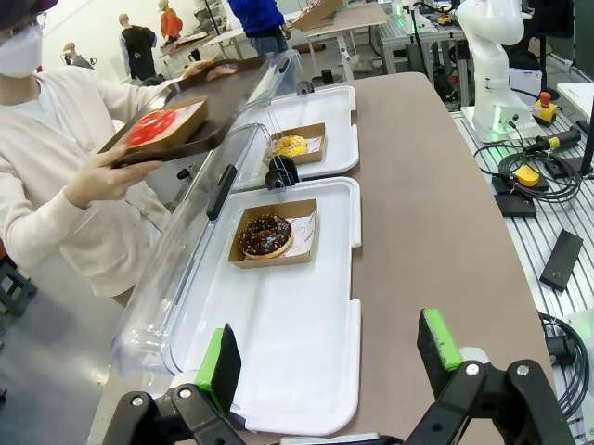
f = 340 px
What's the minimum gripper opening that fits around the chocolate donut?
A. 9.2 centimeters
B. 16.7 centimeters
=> A
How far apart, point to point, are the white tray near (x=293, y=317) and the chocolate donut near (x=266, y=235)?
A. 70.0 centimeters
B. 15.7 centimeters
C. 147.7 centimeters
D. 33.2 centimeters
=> B
